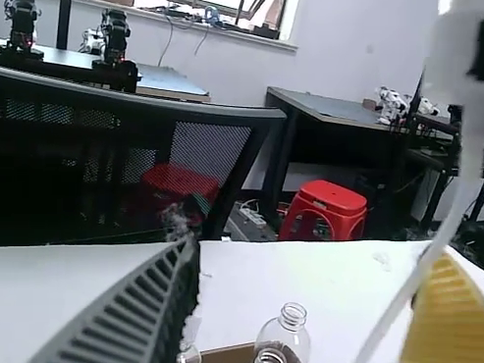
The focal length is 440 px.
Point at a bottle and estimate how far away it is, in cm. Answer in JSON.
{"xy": [285, 333], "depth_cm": 32.0}
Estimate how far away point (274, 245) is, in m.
0.65
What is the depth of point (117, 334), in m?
0.09
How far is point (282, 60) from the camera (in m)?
2.26
